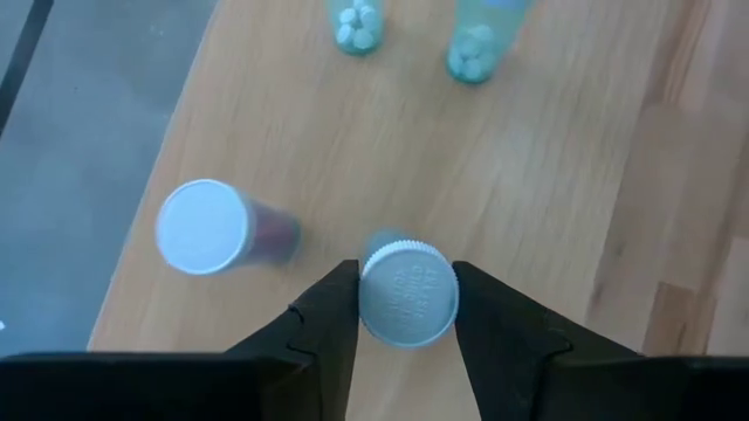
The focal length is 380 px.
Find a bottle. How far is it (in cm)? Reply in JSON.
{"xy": [489, 19], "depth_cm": 13.0}
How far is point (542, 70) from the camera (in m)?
0.161
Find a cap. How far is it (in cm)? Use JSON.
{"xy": [410, 280], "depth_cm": 9.4}
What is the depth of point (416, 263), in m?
0.094
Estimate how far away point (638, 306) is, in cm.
28.5
